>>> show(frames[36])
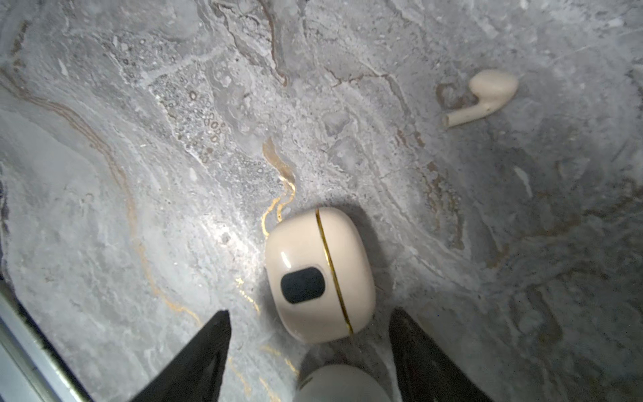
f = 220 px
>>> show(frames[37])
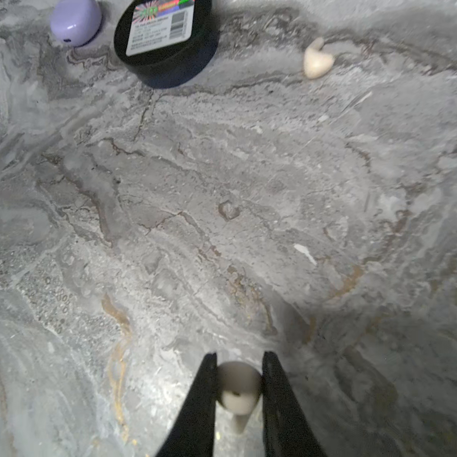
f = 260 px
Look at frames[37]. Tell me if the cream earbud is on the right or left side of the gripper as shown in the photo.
right

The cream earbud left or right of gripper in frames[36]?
right

